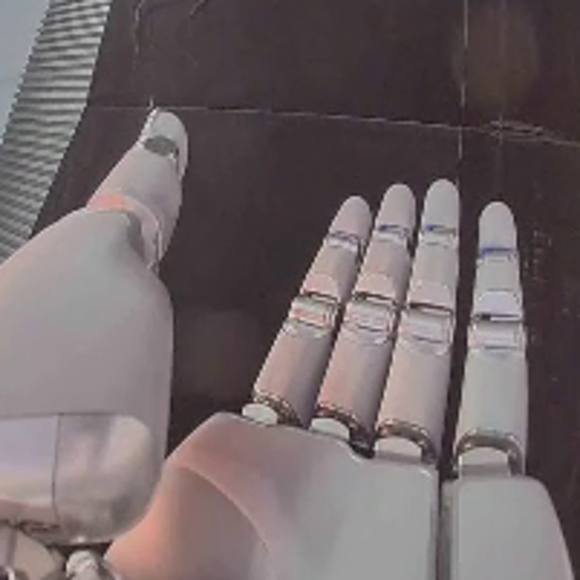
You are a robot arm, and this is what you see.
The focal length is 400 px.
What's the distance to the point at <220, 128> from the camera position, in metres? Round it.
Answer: 0.83 metres
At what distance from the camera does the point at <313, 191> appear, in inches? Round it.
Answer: 30 inches
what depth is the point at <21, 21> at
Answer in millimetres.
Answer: 1270 millimetres
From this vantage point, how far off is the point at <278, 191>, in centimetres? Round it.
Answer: 77 centimetres
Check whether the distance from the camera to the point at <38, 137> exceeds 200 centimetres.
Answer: no
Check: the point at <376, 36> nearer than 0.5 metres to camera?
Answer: no
